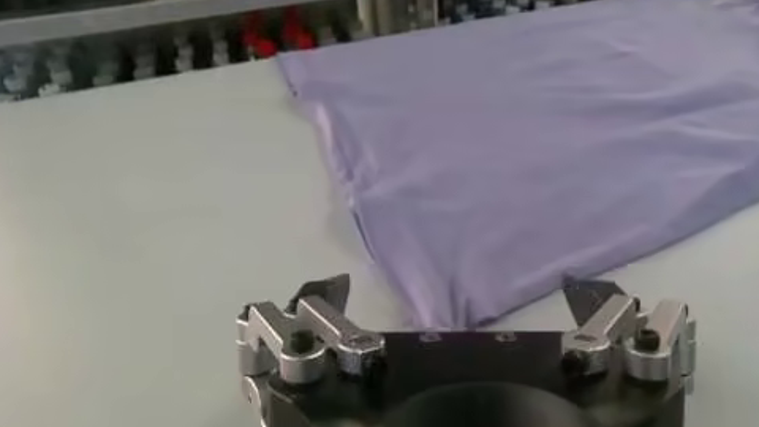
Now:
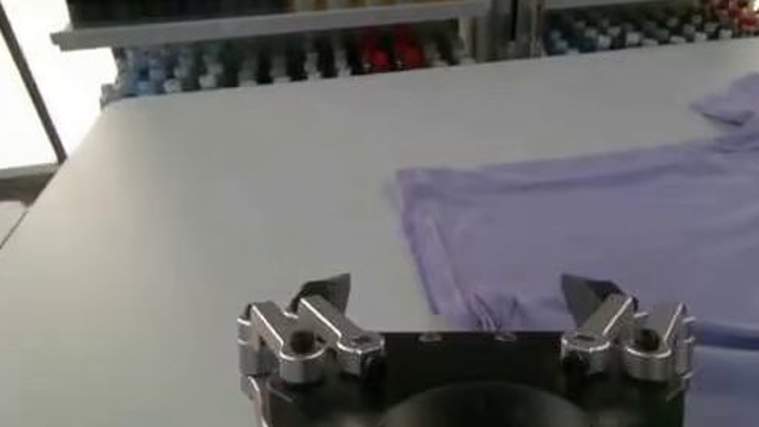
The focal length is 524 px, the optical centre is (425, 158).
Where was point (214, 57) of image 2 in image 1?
[61, 62]
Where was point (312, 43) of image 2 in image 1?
[185, 37]
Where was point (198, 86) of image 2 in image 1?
[41, 99]
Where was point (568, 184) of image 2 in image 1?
[486, 190]
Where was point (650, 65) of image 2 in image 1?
[566, 23]
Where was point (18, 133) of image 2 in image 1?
out of view
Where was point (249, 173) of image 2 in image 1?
[25, 225]
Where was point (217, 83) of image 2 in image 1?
[63, 89]
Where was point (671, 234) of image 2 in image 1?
[628, 249]
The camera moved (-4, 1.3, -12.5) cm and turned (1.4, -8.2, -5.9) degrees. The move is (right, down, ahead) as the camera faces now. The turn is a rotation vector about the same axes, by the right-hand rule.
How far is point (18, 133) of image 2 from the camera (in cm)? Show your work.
Same point in image 1: out of view, so can't triangulate
Depth by eye ≈ 170.2 cm
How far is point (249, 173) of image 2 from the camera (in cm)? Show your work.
Same point in image 1: (25, 225)
Lens distortion: small
Corrected for the turn = (25, 225) rotated by (-1.4, 8.2, 5.9) degrees = (127, 197)
Disparity in x = 127 − 249 = -122 px
Pixels from centre = 127 − 425 = -298 px
Depth = (focal length × move right − pixels from centre × move ahead) / disparity = (524 × (-4) − (-298) × (-12.5)) / (-122) = (-2096 − 3725) / (-122) = -5821 / (-122) = 47.7 cm
